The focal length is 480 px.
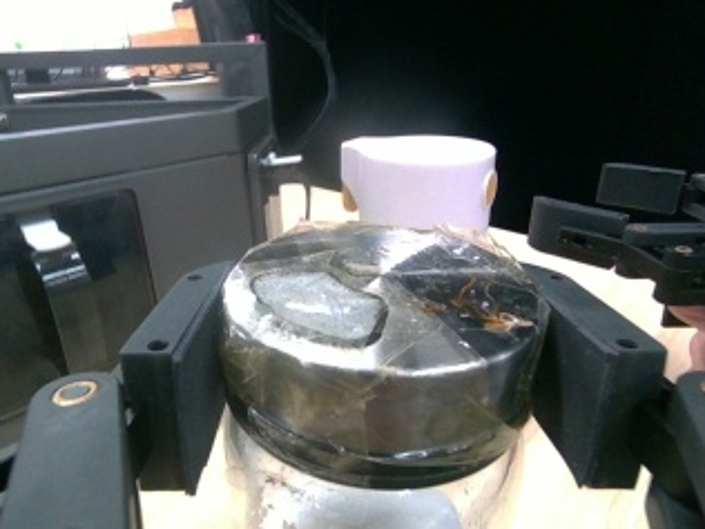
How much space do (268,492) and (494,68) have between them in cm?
115.4

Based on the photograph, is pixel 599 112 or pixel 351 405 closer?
pixel 351 405

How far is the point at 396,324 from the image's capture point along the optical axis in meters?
0.079

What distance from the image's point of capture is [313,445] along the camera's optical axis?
0.075 metres

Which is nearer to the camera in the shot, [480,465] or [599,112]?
[480,465]

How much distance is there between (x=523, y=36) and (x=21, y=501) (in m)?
1.161

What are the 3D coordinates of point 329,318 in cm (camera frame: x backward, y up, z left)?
(-7.9, -0.9, 0.4)

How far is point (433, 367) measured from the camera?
2.78 inches

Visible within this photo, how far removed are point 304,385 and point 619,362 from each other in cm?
4.6

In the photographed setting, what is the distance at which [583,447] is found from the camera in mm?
80

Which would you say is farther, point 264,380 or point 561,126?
point 561,126

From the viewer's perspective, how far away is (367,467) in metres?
0.074

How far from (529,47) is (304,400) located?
1121 millimetres

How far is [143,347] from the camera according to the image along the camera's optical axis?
0.238 feet

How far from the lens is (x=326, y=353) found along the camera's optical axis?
0.072 m

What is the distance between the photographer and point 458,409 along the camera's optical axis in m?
0.073

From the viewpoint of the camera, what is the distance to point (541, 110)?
1.042 metres

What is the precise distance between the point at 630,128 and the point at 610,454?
1.031 meters

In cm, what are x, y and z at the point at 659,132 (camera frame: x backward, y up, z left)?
(-91.4, 24.0, -55.8)

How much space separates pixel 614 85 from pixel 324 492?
1063mm

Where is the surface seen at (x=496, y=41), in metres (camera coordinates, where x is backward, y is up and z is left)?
(-1.064, 0.483, -0.310)
